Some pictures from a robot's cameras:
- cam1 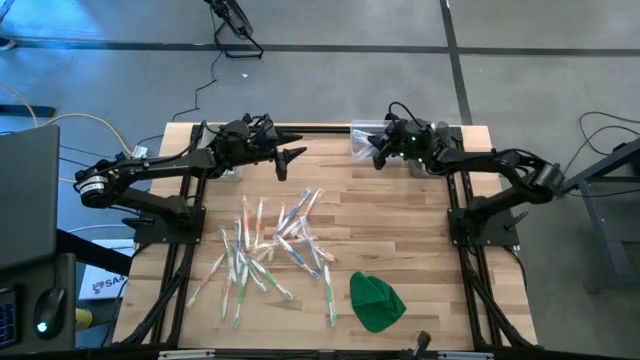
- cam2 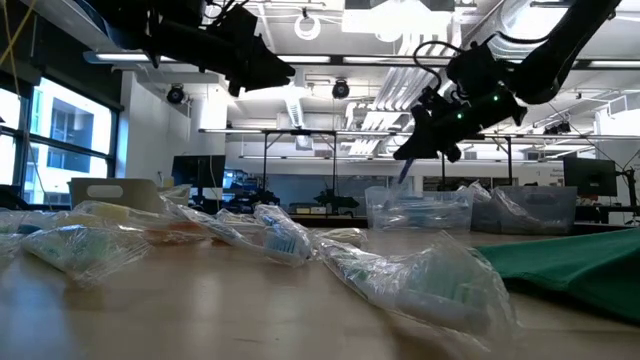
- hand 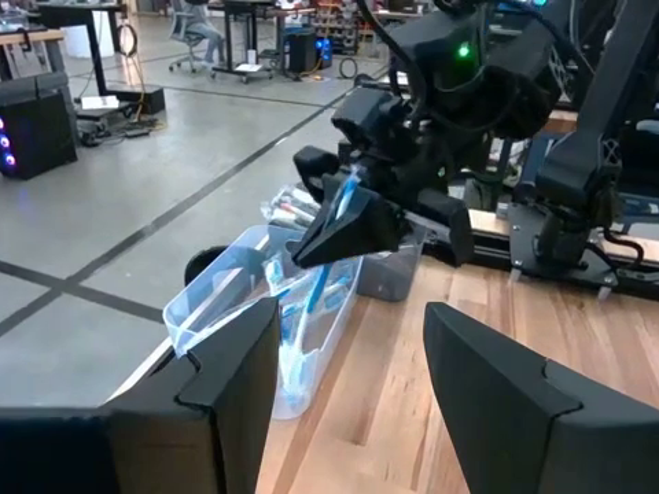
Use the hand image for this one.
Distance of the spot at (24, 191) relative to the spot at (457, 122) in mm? 3238
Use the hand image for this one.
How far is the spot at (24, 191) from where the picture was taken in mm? 2817
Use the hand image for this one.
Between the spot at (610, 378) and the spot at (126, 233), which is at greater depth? spot at (126, 233)
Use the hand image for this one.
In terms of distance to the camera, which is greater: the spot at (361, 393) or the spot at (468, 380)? spot at (361, 393)
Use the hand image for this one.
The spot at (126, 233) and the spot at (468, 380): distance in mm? 2597
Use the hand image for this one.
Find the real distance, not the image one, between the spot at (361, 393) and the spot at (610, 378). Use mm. 253
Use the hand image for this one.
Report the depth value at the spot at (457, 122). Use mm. 365
